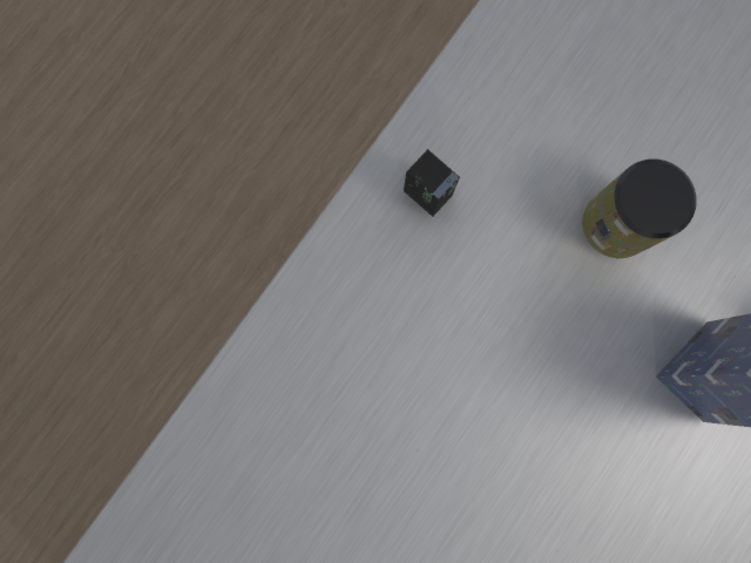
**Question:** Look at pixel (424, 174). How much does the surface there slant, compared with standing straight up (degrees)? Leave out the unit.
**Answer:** 90

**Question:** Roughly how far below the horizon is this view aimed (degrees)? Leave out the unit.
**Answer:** 82

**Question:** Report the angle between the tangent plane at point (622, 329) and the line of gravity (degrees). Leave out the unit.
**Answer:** 90

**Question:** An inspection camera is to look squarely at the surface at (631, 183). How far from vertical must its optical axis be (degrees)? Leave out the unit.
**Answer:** 0

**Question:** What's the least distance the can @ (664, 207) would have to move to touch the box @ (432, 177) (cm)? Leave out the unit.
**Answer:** 13.7

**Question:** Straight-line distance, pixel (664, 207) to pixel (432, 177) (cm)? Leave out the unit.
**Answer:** 21.1

